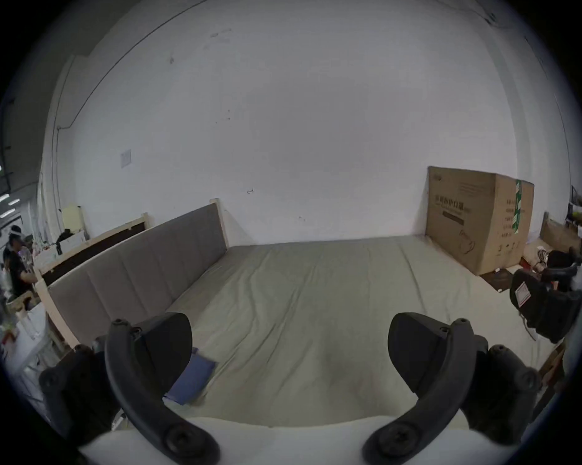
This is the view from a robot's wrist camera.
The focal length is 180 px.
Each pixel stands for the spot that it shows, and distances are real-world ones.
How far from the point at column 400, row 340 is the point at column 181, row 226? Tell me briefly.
Looks like 38.6 inches.
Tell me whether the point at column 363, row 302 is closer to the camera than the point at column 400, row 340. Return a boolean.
False
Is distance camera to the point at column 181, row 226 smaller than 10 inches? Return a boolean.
False
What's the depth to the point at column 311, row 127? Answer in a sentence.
It's 38.4 inches away.
